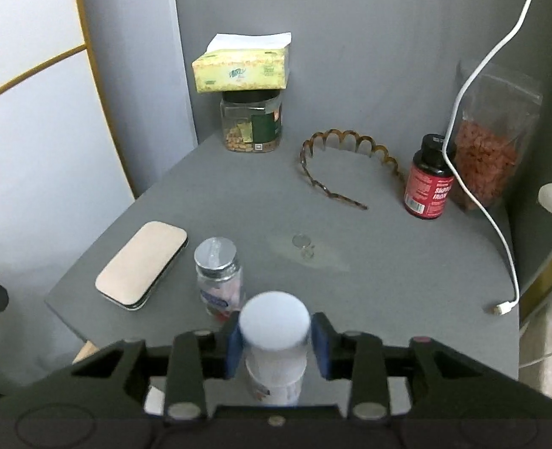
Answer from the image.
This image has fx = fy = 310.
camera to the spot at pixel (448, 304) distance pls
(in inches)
10.8 inches
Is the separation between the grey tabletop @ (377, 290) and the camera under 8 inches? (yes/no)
no
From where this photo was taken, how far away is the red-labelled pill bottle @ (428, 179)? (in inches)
13.0 inches
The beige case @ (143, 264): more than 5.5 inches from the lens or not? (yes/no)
yes
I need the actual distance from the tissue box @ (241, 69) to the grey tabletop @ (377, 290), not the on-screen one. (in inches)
12.7 inches
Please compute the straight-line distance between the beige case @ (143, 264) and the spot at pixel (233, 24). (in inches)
16.0 inches
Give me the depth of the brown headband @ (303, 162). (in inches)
17.1 inches
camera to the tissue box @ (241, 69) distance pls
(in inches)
15.0 inches
